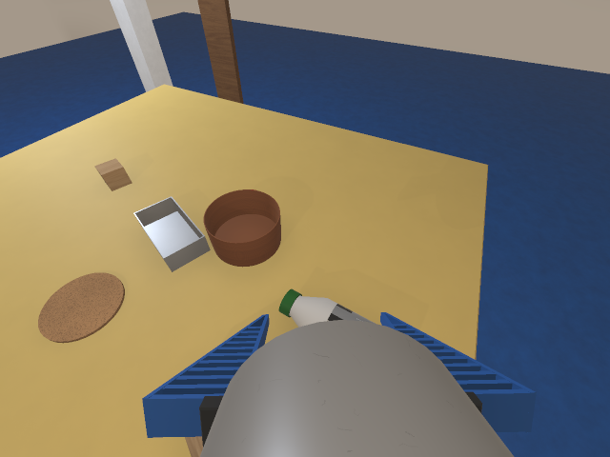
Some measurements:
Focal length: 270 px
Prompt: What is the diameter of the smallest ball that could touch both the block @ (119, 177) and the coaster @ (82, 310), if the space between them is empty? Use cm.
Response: 18.2 cm

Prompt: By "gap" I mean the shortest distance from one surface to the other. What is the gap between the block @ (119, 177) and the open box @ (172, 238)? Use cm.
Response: 12.2 cm

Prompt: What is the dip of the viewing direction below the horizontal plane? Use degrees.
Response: 48 degrees

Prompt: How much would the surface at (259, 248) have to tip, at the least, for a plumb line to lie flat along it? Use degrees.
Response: 1 degree

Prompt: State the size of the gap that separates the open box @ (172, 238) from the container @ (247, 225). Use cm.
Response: 0.4 cm

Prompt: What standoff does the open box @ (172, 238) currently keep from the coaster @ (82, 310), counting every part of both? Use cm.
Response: 5.6 cm

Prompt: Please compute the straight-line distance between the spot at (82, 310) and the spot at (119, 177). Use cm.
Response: 24.8 cm

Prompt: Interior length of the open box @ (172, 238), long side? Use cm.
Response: 10.6 cm

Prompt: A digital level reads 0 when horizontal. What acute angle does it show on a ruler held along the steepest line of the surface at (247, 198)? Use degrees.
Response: 89 degrees

